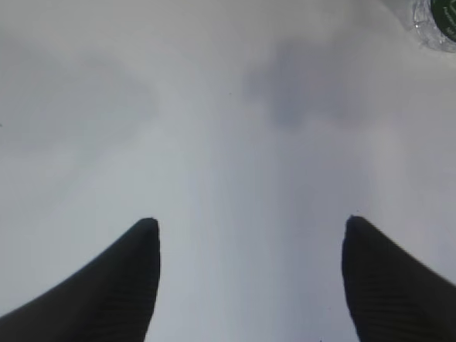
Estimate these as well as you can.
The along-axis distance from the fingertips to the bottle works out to one hundred sixty-one millimetres.
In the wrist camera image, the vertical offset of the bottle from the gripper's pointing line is sixty-seven millimetres up.
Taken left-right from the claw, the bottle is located one hundred thirty-one millimetres right.
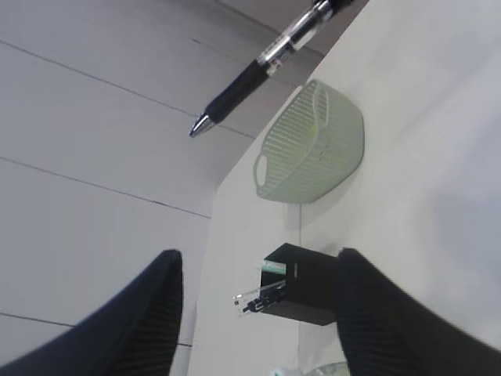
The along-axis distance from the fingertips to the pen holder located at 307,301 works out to two hundred eighty-eight millimetres.
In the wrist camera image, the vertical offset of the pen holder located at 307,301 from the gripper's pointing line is two hundred forty-four millimetres down.
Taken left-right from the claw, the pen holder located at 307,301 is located sixty-five millimetres right.
